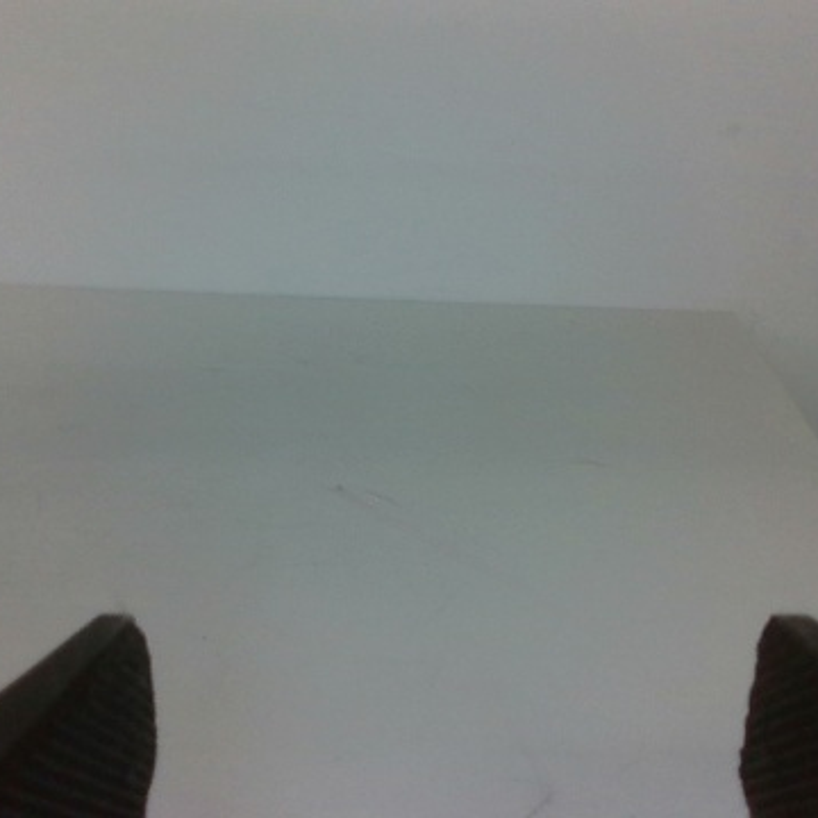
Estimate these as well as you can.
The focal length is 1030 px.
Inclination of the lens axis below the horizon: 28 deg
